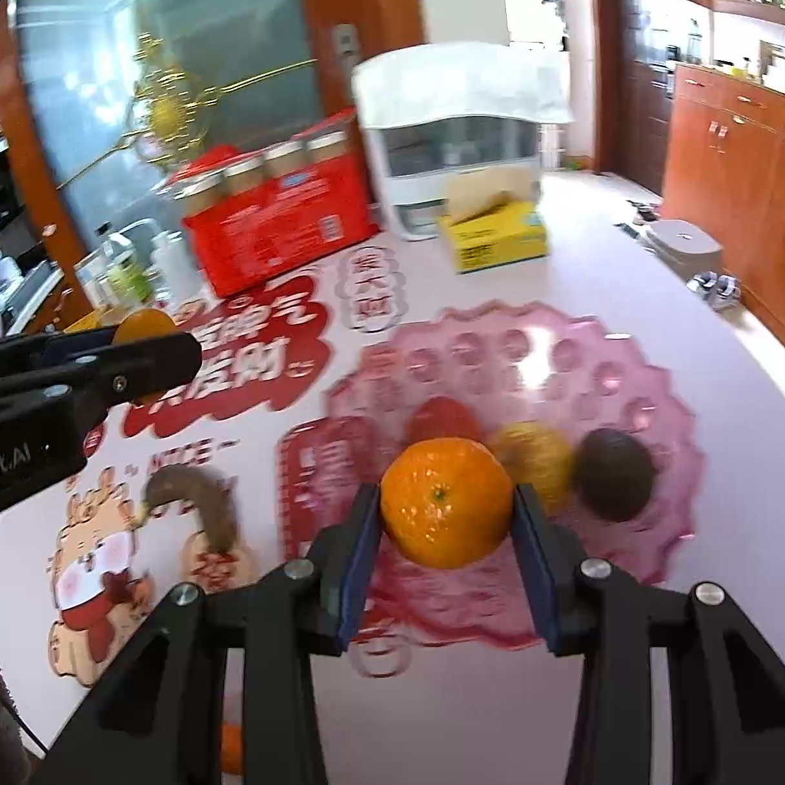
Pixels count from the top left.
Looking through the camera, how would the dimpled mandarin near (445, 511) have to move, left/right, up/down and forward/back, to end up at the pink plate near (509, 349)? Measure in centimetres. 5.7 right / 6.8 up / 24.9 forward
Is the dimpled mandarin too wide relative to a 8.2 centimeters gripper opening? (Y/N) N
